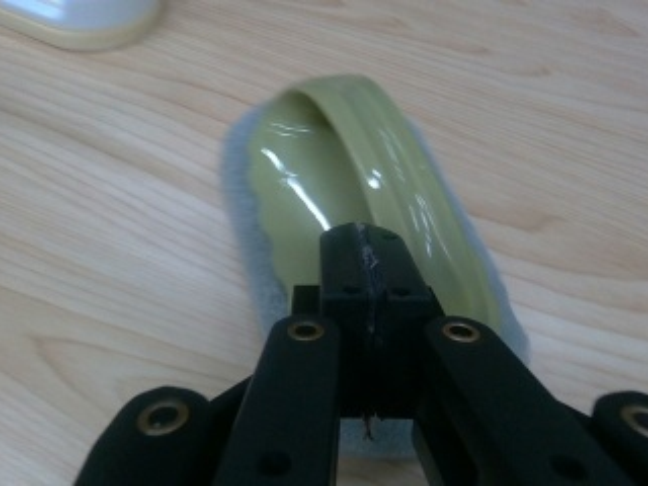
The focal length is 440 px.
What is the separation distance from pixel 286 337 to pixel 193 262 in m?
0.095

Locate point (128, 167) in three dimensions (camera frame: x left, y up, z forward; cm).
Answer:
(7.9, 3.1, 17.6)

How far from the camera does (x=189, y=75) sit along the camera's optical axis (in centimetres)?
20.6

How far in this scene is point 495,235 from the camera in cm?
17.9

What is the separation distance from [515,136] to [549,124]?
0.074 ft

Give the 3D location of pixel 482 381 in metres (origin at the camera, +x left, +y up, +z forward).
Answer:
(-0.023, -0.020, 0.063)

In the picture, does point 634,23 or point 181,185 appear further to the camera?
point 634,23

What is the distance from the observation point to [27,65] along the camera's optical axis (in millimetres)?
199

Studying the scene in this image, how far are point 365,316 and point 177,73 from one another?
17.4 centimetres

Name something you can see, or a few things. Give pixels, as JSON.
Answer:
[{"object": "olive-green oval dish", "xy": [361, 191]}]

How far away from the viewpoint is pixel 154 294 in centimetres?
15.0

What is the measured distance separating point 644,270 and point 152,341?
190 mm

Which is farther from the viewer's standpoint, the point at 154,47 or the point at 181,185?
the point at 154,47

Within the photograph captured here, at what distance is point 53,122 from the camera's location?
18.4cm

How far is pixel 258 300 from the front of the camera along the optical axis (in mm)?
150

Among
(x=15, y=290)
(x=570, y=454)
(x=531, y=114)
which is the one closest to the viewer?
(x=570, y=454)

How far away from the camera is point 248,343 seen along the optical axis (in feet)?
0.477

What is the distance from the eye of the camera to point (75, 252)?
0.508 feet
